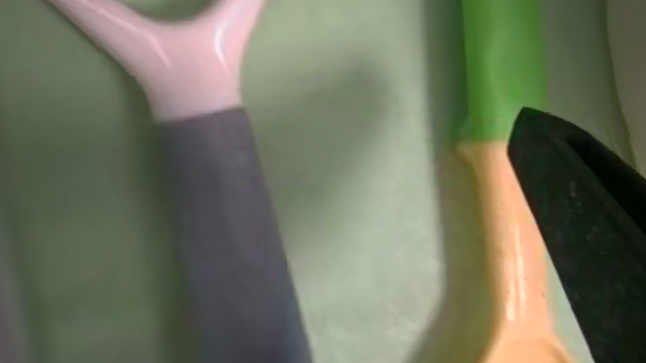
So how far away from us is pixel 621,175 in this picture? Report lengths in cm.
About 10.9 centimeters

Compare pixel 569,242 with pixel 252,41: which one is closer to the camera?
Pixel 569,242

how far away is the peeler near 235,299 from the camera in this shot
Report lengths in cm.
About 13.9 centimeters

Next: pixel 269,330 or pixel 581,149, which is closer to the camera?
Pixel 581,149

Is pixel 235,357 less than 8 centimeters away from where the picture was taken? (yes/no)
No

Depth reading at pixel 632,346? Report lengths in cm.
About 10.0 centimeters

